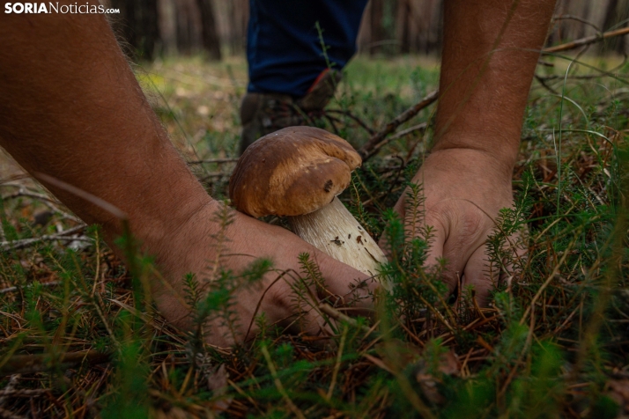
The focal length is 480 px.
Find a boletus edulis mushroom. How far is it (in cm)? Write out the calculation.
Position in the image: (307, 192)
Opposite edges: (255, 141), (388, 283)
Size in the image = sqrt((388 - 255)**2 + (283 - 141)**2) = 195 px
True size ~ 11.8 cm
Distance = focal length * true size / size in the image = 480 * 11.8 / 195 = 29.0 cm
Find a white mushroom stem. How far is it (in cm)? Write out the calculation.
Position in the image: (341, 238)
Opposite edges: (289, 216), (389, 284)
Size in the image = sqrt((389 - 289)**2 + (284 - 216)**2) = 121 px
True size ~ 7.9 cm
Distance = focal length * true size / size in the image = 480 * 7.9 / 121 = 31.3 cm
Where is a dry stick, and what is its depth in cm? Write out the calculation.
Position in the image: (395, 124)
Opposite edges: (358, 153), (438, 91)
Size in the image = sqrt((438 - 358)**2 + (153 - 91)**2) = 101 px
True size ~ 9.1 cm
Distance = focal length * true size / size in the image = 480 * 9.1 / 101 = 43.2 cm
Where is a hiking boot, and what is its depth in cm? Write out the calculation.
Position in the image: (284, 108)
Opposite edges: (242, 128), (342, 77)
Size in the image = sqrt((342 - 242)**2 + (128 - 77)**2) = 112 px
True size ~ 13.6 cm
Distance = focal length * true size / size in the image = 480 * 13.6 / 112 = 58.3 cm
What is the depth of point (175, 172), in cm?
28.9
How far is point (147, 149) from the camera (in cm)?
27.3
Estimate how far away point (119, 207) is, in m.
0.268
